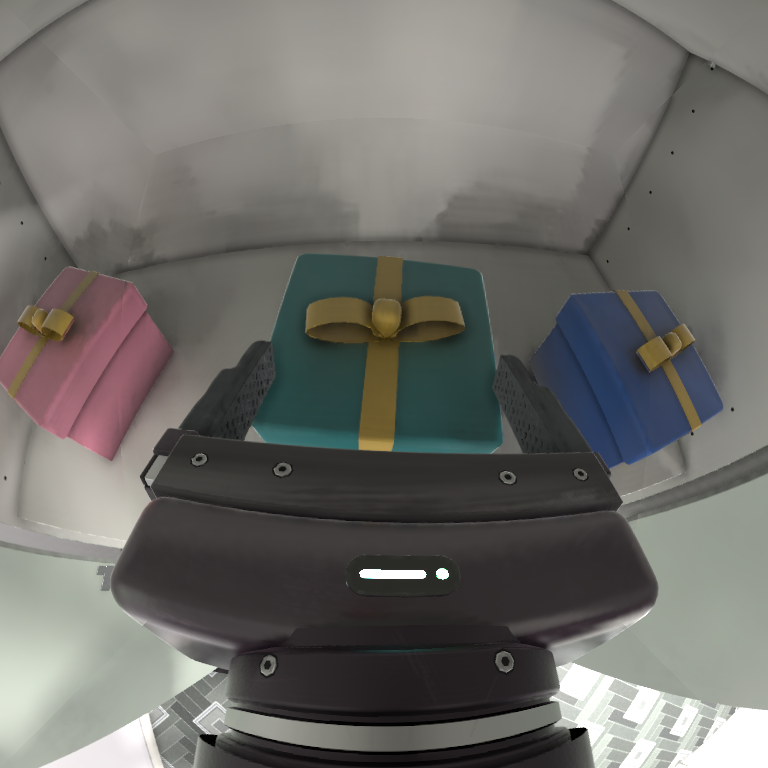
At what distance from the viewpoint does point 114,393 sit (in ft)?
0.762

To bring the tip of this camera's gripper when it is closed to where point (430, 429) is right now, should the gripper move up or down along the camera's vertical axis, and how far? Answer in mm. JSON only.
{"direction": "down", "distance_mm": 33}

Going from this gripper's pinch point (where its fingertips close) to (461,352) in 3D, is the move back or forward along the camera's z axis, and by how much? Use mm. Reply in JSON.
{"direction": "forward", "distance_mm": 37}

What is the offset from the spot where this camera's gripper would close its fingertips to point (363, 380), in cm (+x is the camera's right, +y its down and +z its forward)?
(-1.3, 0.7, 2.4)

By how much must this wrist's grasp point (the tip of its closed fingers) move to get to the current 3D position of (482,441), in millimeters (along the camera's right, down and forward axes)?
(51, 40, 10)

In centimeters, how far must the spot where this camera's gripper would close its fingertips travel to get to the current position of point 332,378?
3.8

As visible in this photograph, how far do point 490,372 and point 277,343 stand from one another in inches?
5.06

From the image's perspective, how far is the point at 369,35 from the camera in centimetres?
17.8

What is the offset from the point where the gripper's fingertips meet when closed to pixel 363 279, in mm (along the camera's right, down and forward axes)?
(-15, -62, 61)

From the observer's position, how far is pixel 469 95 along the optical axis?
0.770 feet

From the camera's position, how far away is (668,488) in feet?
0.979

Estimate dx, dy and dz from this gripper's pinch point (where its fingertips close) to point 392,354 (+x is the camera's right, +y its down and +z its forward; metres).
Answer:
(0.004, -0.008, 0.032)

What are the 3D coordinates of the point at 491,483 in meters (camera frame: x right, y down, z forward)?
(0.024, 0.022, 0.070)

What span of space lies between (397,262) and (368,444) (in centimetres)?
13.4

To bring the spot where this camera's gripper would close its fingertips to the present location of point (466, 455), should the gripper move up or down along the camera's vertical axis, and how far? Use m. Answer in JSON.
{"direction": "down", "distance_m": 0.026}

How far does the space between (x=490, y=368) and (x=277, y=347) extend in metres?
0.128

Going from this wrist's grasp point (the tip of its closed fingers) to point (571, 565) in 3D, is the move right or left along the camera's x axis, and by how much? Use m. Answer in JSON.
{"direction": "right", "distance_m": 0.034}

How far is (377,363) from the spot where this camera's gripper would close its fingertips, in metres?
0.029

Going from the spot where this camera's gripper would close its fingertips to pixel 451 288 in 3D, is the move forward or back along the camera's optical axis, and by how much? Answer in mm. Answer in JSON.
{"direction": "forward", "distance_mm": 63}

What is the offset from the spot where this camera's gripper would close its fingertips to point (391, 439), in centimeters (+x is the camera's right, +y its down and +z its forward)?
(0.3, 3.8, 0.8)
